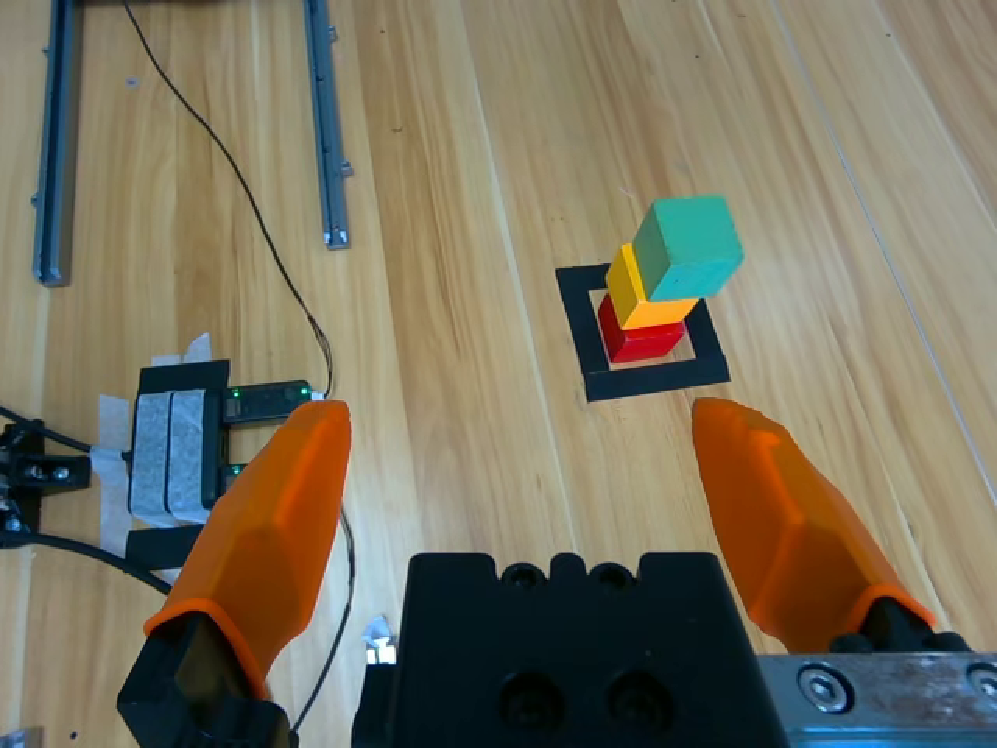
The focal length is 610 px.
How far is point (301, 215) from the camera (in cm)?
43.9
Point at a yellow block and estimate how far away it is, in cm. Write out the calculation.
Pixel: (639, 312)
Edge pixels: (608, 271), (672, 323)
Apparent size = sqrt((672 - 608)^2 + (323 - 271)^2) = 82 px
True size ≈ 5.1 cm
Distance = focal length * true size / apparent size = 610 * 5.1 / 82 = 37.9 cm
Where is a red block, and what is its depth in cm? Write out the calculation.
Pixel: (642, 343)
Edge pixels: (599, 325), (670, 350)
Apparent size = sqrt((670 - 599)^2 + (350 - 325)^2) = 75 px
True size ≈ 4.9 cm
Distance = focal length * true size / apparent size = 610 * 4.9 / 75 = 39.9 cm
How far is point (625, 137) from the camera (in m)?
0.483
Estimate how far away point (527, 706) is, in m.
0.069
